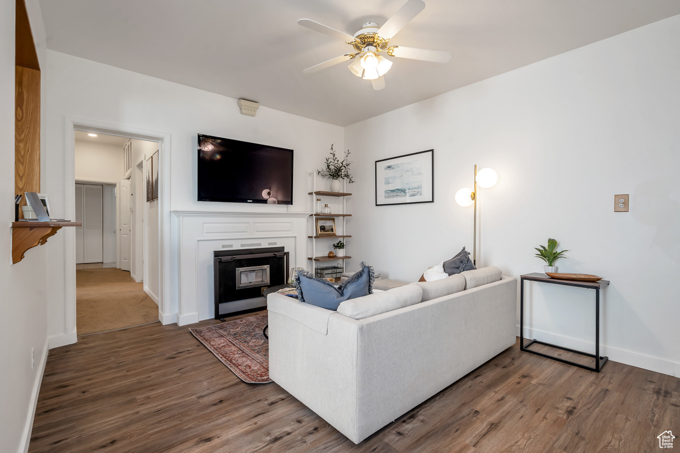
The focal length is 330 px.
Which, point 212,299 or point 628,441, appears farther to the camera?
point 212,299

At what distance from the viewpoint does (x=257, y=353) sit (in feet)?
9.29

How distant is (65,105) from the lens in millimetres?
3002

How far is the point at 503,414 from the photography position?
197cm

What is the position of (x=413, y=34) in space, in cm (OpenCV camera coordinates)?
(60, -155, 264)

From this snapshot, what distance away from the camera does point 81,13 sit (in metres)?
2.40

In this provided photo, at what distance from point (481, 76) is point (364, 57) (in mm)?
1654

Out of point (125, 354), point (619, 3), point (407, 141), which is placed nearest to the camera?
point (619, 3)

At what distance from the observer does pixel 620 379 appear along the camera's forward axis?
7.97 ft

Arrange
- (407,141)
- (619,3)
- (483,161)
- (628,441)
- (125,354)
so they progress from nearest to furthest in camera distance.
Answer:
1. (628,441)
2. (619,3)
3. (125,354)
4. (483,161)
5. (407,141)

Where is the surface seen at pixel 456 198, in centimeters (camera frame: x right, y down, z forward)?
(128, -31, 359)

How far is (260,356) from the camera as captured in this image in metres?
2.77

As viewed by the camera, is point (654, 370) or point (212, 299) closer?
point (654, 370)

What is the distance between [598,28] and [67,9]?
3.99 metres

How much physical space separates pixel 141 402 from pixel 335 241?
3.48 metres

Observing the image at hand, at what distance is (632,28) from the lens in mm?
2594

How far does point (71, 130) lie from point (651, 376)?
208 inches

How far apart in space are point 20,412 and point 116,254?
785 centimetres

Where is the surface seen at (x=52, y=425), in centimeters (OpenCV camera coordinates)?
(-164, 113, 186)

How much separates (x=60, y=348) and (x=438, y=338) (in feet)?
10.8

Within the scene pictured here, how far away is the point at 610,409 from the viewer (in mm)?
2039

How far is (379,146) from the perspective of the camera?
15.4 ft

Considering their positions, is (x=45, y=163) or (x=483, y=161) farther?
(x=483, y=161)
